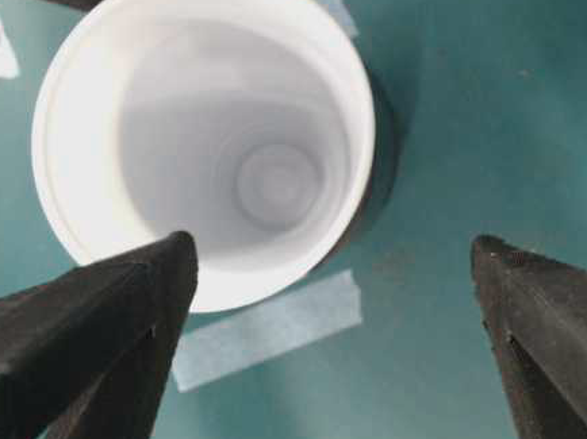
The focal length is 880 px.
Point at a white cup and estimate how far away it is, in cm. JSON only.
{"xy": [204, 108], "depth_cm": 23.9}
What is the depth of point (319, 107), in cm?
23.6
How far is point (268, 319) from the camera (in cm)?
29.1
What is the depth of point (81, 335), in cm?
11.0
